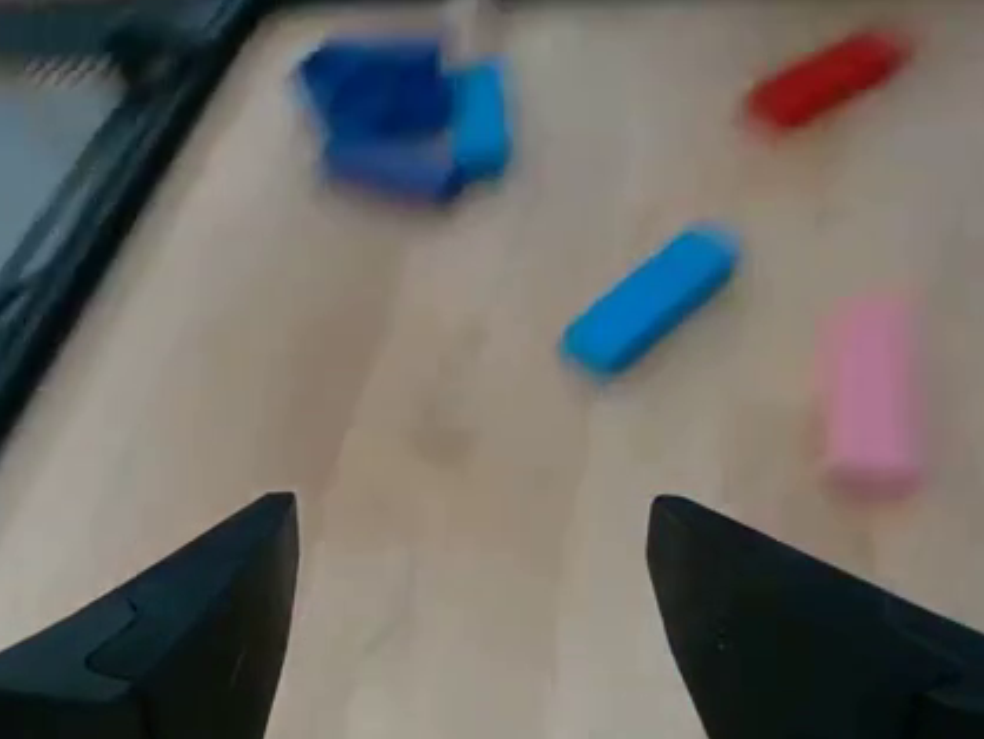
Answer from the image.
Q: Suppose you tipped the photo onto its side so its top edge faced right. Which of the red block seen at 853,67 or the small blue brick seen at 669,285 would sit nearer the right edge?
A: the red block
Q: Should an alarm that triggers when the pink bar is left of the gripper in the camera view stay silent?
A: yes
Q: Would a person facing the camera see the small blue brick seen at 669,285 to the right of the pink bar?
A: yes
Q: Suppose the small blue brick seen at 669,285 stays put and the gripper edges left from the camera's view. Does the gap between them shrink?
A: no
